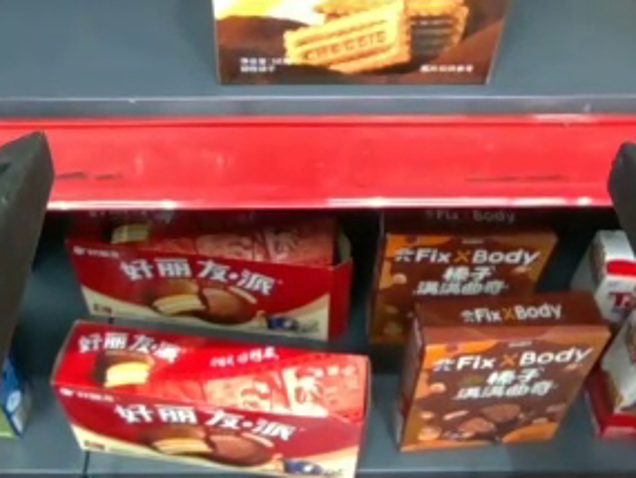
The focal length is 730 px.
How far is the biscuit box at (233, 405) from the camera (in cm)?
52.2
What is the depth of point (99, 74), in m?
0.291
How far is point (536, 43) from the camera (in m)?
0.308
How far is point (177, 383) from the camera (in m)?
0.515
